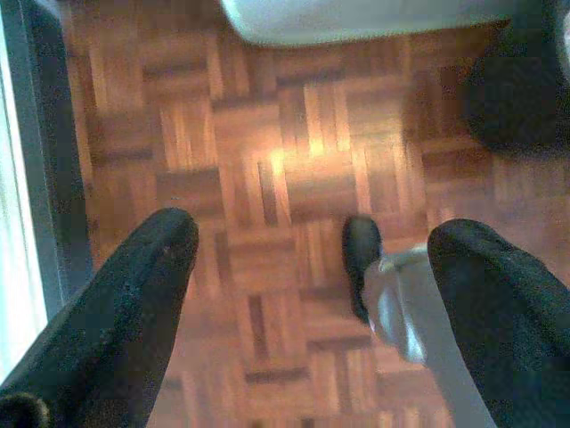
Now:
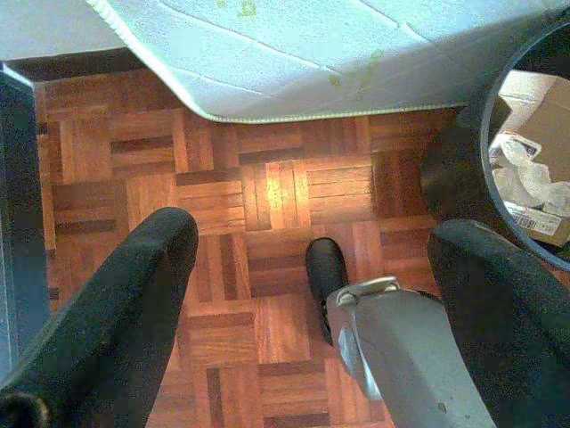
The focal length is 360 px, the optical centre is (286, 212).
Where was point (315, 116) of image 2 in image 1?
[354, 34]
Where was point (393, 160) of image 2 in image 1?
[434, 78]
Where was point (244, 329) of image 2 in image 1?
[285, 256]
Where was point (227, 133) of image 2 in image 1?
[263, 56]
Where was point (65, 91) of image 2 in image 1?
[93, 16]
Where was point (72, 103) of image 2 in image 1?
[101, 29]
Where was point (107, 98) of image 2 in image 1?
[137, 23]
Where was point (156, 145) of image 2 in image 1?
[190, 71]
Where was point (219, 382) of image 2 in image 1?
[261, 307]
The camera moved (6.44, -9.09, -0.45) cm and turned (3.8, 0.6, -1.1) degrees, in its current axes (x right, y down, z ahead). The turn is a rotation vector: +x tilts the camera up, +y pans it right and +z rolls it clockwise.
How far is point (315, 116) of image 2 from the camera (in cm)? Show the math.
Same point in image 1: (354, 34)
Lens distortion: small
Without the rotation = (354, 34) rotated by (-3.8, -0.6, 1.1) degrees = (351, 64)
Shift in y = 64 − 116 = -52 px
Pixels from centre = 64 − 212 = -148 px
Depth = (focal length × move down − pixels from centre × move ahead) / shift = (360 × (-9.09) − (-148) × (-0.45)) / (-52) = (-3272.4 − 66.6) / (-52) = -3339 / (-52) = 64.2 cm
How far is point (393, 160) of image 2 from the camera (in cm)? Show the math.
Same point in image 1: (434, 78)
Lens distortion: small
Without the rotation = (434, 78) rotated by (-3.8, -0.6, 1.1) degrees = (429, 108)
Shift in y = 108 − 160 = -52 px
Pixels from centre = 108 − 212 = -104 px
Depth = (focal length × move down − pixels from centre × move ahead) / shift = (360 × (-9.09) − (-104) × (-0.45)) / (-52) = (-3272.4 − 46.8) / (-52) = -3319.2 / (-52) = 63.8 cm
